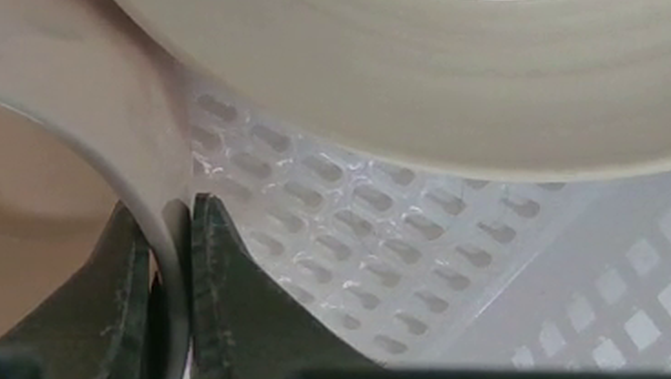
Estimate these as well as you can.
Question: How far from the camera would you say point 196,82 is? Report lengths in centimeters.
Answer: 19.9 cm

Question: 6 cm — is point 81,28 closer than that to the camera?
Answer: no

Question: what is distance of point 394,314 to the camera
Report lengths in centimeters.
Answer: 23.8 cm

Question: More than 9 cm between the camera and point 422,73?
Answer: yes

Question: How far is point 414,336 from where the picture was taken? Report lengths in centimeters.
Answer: 24.2 cm

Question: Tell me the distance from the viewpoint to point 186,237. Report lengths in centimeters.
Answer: 12.0 cm

